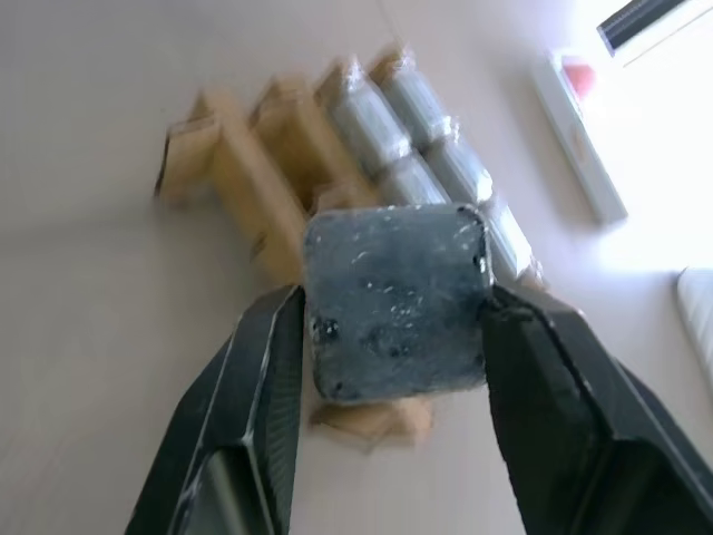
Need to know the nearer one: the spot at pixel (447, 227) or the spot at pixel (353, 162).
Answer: The spot at pixel (447, 227) sits closer.
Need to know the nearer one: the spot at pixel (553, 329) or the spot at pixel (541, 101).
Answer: The spot at pixel (553, 329) sits closer.
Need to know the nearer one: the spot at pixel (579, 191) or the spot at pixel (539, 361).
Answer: The spot at pixel (539, 361) sits closer.
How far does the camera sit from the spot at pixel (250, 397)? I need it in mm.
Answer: 62 millimetres or so.
